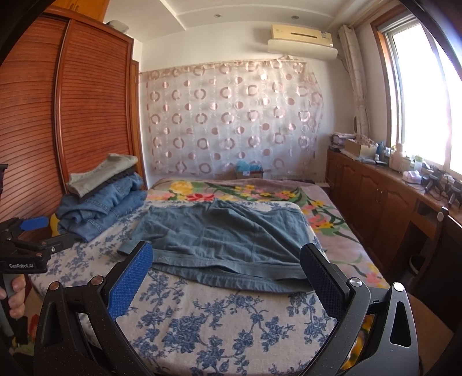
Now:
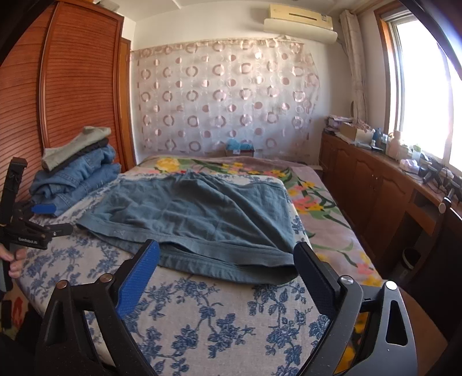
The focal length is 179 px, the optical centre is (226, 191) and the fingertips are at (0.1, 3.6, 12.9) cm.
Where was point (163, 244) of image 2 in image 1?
[209, 268]
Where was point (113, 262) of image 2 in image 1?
[164, 285]
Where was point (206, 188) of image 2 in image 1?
[237, 217]
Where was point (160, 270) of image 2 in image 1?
[211, 289]
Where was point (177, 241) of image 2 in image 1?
[222, 264]
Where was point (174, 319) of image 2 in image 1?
[231, 326]
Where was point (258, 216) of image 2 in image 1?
[285, 239]
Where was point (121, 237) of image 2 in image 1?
[167, 262]
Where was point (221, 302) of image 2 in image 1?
[266, 309]
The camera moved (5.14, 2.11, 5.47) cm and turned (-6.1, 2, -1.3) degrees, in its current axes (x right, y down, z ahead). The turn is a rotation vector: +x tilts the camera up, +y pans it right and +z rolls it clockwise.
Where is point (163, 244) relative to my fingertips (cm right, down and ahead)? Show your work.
Same point in image 1: (209, 268)
Lens distortion: too large to triangulate
Depth by eye ≈ 24.3 cm
Right of the camera ≈ -9.2 cm
Down from the camera ≈ 7.8 cm
From the fingertips = (right, down, depth) − fingertips = (-9.2, 7.8, 24.3) − (0.1, 3.6, 12.9) = (-9.3, 4.2, 11.4) cm
Between the fingers? no
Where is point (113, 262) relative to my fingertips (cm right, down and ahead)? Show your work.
Same point in image 1: (164, 285)
Lens distortion: too large to triangulate
Depth by eye ≈ 20.9 cm
Right of the camera ≈ -16.5 cm
Down from the camera ≈ 10.4 cm
From the fingertips = (right, down, depth) − fingertips = (-16.5, 10.4, 20.9) − (0.1, 3.6, 12.9) = (-16.6, 6.8, 8.0) cm
Between the fingers? no
